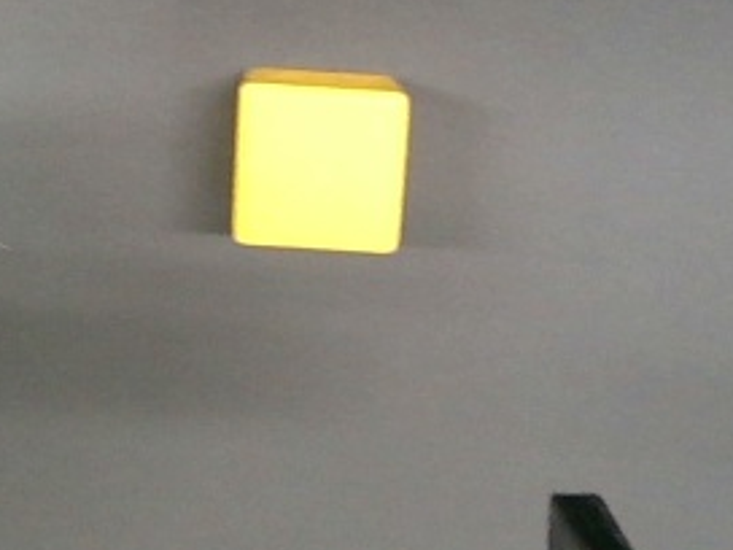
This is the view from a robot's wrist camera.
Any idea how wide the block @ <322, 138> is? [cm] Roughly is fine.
5

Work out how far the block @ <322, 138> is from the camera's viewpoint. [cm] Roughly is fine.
31

